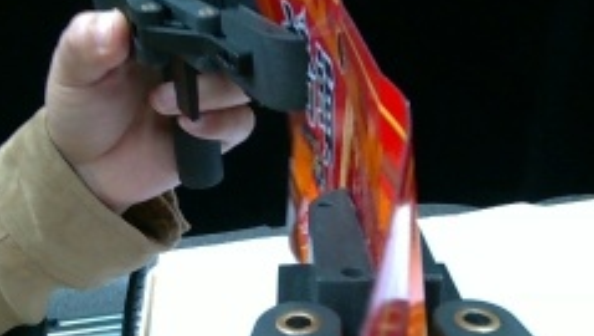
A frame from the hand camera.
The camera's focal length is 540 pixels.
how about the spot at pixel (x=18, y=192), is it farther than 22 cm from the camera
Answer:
Yes
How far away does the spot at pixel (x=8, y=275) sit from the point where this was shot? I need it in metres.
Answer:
0.319 m
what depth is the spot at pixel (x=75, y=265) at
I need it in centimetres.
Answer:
31.3 cm
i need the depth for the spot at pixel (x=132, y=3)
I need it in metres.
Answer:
0.188 m
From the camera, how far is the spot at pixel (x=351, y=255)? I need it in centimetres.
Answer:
8.6 cm
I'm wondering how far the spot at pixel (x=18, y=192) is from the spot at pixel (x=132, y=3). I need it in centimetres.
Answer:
16.2 cm
